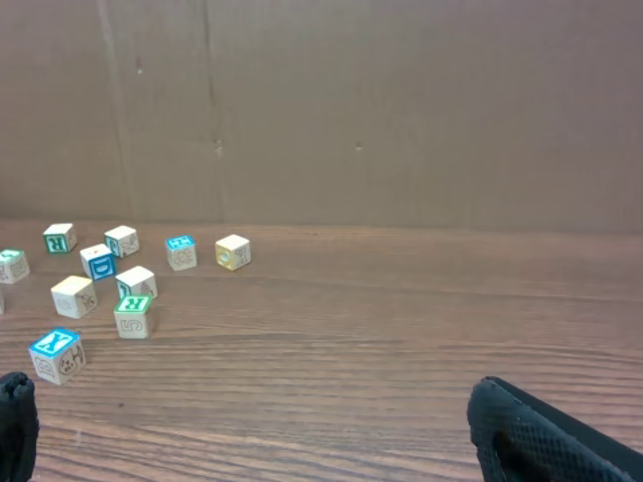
> how far to the cream picture cube at <74, 295> from the fingertips
A. 57.6 cm
B. 38.7 cm
B
